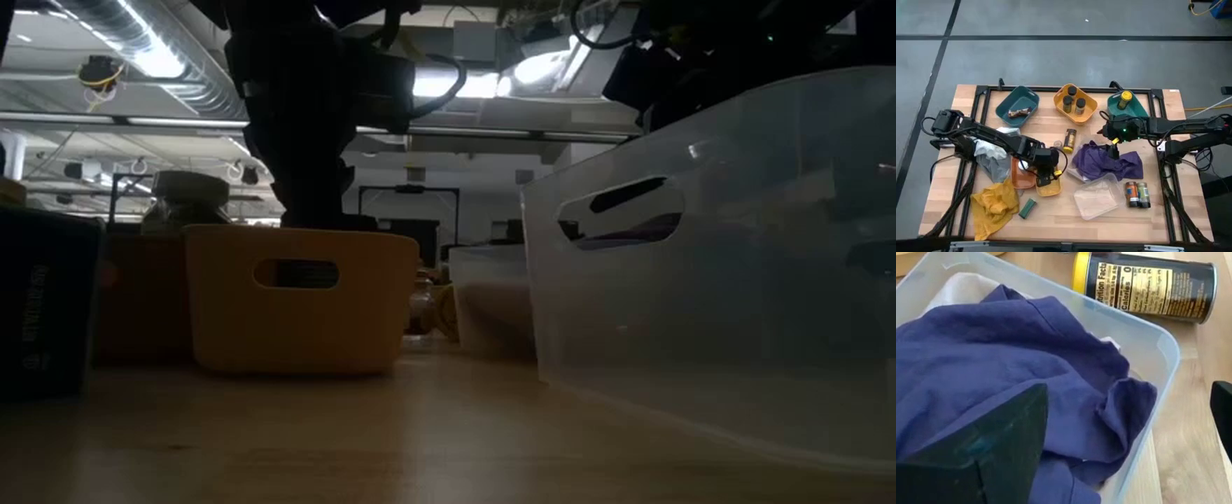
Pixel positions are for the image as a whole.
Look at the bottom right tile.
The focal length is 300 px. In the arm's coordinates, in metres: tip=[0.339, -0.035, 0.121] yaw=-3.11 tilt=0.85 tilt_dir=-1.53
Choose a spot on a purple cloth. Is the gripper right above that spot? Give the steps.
Purple cloth: at (980, 376)
Going straight down, the gripper lands at: (1115, 443)
Offset right in the image ≈ -0.075 m
Offset up in the image ≈ 0.028 m
Image right, in the arm's axes = (cos(yaw), sin(yaw)) = (cos(-3.11), sin(-3.11)) = (-1.000, -0.032)
Image up, in the arm's axes = (-sin(yaw), cos(yaw)) = (0.032, -1.000)
Move = offset right × image right + offset up × image up = -0.075 × (-1.000, -0.032) + 0.028 × (0.032, -1.000) = (0.076, -0.026) m
New position = tip + move = (0.339, -0.035) + (0.076, -0.026) = (0.415, -0.061) m
Distance to move = √(0.076² + (-0.026)²) = 0.080 m
Lined up (within 0.02 m)? 0.080 ≥ 0.02, so no
